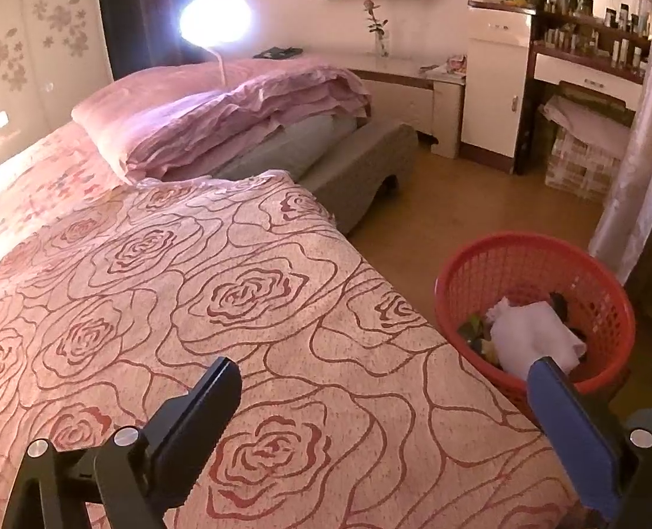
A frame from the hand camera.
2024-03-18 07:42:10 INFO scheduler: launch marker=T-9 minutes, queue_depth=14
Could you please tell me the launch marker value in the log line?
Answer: T-9 minutes
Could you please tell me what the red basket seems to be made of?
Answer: Plastic
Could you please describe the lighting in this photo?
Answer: The room has a warm, fairly dim light, with a bright, overexposed lamp glowing near the top.
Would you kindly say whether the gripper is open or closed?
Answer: It is open
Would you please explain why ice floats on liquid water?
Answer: Ice floats because water expands as it freezes, making ice less dense than liquid water.
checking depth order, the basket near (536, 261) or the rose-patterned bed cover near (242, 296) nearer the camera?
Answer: In the depth comparison of the basket near (536, 261) and the rose-patterned bed cover near (242, 296), the closer one is the rose-patterned bed cover.
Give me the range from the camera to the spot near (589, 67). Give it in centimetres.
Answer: Looking through the camera, the spot near (589, 67) is about 96.7cm away.
